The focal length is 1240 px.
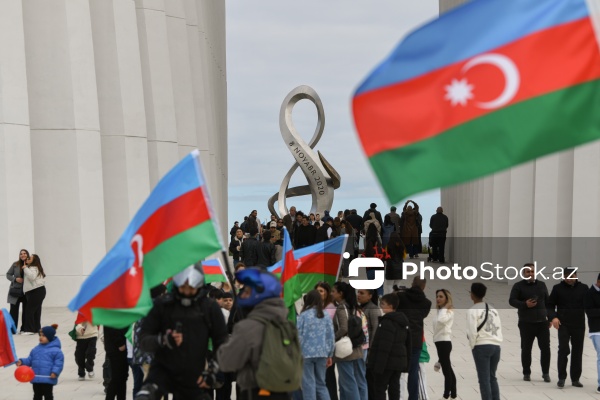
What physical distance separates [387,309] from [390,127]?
530 cm

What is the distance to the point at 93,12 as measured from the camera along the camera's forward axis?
98.2ft

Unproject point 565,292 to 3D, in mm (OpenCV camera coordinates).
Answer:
(3581, 1248, 16672)

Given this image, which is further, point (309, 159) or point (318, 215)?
point (309, 159)

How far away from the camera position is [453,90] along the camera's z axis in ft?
24.9

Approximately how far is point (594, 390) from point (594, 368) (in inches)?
93.6

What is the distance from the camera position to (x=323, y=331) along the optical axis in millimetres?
12453

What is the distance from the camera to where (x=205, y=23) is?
4541 centimetres

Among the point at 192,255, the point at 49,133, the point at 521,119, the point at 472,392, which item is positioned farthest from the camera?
the point at 49,133

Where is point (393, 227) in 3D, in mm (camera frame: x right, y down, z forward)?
(3062, 900, 40469)

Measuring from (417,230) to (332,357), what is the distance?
30.5m

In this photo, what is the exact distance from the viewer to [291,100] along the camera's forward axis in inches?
1999

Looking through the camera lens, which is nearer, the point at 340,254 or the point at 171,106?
the point at 340,254

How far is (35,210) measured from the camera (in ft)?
91.4

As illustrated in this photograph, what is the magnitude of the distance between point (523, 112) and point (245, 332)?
2.90m

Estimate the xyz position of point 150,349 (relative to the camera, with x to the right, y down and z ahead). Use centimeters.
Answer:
(-117, 117, 969)

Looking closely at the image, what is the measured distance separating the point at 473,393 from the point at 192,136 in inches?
920

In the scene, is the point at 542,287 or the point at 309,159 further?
the point at 309,159

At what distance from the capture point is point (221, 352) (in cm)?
929

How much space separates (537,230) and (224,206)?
23470mm

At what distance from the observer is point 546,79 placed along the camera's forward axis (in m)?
7.43

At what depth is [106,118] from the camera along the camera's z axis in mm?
30312

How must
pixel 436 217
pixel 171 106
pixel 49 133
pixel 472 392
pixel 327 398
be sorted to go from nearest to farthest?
pixel 327 398 < pixel 472 392 < pixel 49 133 < pixel 171 106 < pixel 436 217
